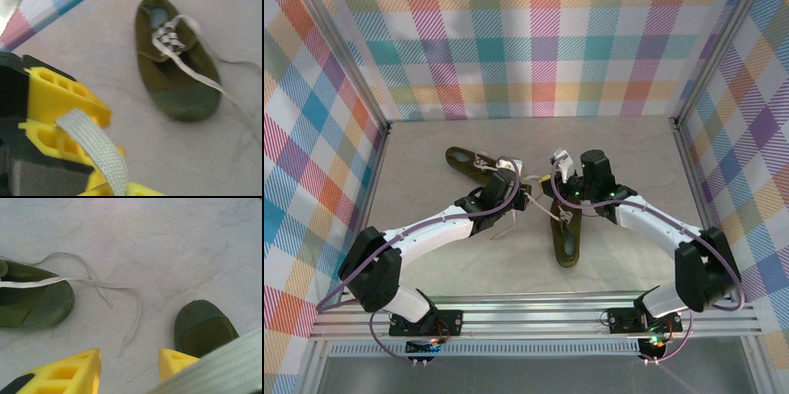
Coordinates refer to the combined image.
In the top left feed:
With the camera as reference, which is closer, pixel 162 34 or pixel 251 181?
pixel 251 181

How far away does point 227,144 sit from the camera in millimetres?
294

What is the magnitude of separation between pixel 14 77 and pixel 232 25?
0.388 m

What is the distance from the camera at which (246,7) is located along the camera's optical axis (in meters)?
0.438

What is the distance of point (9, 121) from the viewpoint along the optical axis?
107 millimetres

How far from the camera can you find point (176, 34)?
0.357m

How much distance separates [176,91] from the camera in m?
0.315

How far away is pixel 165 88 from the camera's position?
322 mm

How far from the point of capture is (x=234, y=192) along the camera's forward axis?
0.259 meters

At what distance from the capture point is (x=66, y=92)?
0.489 feet

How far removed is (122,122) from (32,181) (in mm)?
264

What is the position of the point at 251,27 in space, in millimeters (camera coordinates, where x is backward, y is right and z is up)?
(-404, 196, 114)

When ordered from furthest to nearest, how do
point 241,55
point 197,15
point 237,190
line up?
point 197,15
point 241,55
point 237,190

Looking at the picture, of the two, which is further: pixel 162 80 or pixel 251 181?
pixel 162 80

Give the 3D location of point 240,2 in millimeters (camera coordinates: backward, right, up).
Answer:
(-453, 200, 175)

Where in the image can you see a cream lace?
[97,146]

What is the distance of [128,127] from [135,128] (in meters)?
0.011

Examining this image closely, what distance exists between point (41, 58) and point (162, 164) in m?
0.371
